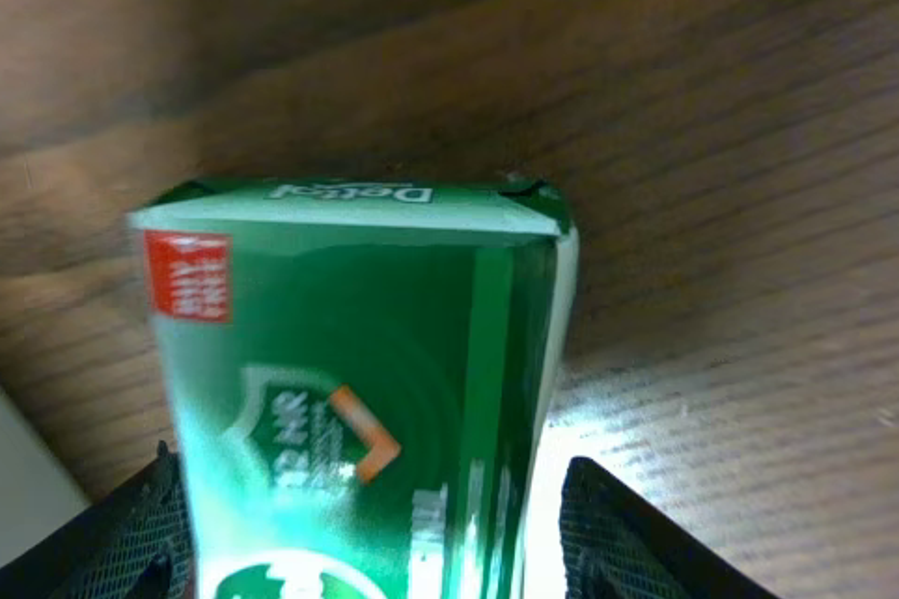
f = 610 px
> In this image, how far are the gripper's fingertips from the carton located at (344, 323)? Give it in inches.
1.5 in
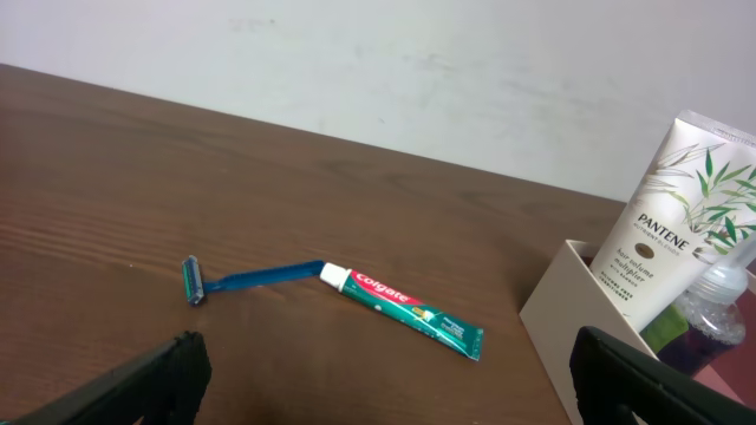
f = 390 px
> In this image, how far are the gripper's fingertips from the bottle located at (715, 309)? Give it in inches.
10.9 in
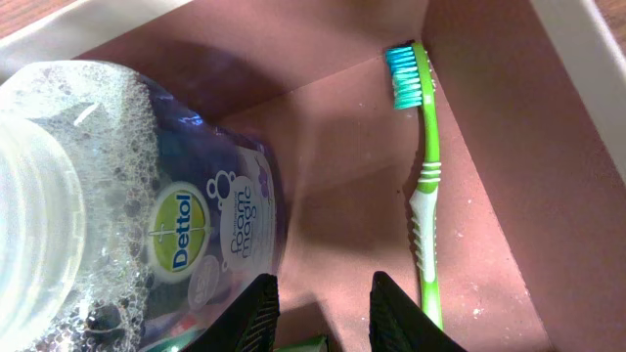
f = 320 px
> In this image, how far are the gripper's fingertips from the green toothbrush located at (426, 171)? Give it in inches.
3.1 in
